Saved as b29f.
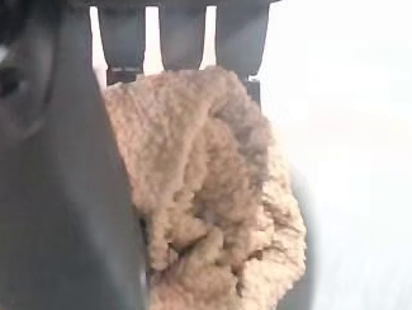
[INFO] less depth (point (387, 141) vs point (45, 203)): Point (45, 203)
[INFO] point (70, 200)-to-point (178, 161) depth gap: 0.8 inches
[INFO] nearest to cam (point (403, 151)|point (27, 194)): Point (27, 194)
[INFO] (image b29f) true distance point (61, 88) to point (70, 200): 0.8 inches
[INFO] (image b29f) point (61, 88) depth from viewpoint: 2.3 inches
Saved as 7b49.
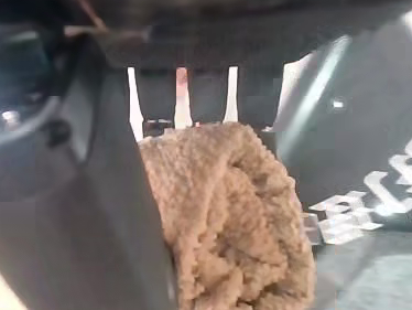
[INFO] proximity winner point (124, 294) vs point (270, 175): Point (124, 294)
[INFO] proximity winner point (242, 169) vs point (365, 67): Point (242, 169)
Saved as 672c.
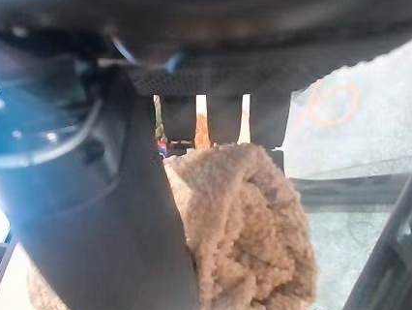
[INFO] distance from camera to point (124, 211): 2.6 inches
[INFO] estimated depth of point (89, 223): 2.5 inches
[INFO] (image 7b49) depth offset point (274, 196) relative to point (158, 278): 0.9 inches
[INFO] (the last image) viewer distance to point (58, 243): 2.5 inches
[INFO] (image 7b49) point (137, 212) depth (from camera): 2.9 inches
